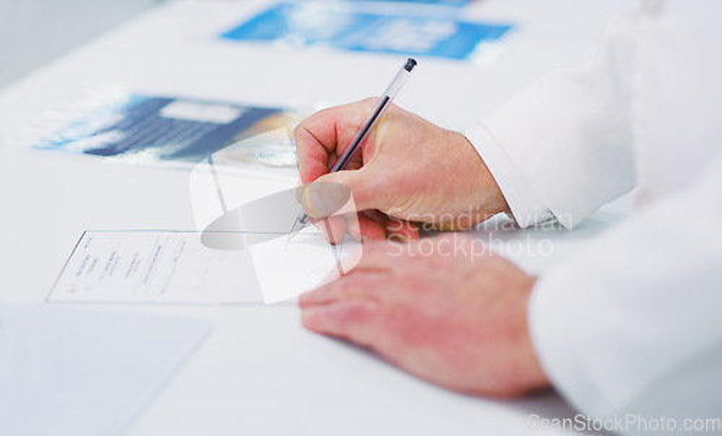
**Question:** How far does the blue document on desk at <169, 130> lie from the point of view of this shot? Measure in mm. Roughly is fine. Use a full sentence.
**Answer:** The estimated depth of the blue document on desk at <169, 130> from the camera is 943 mm.

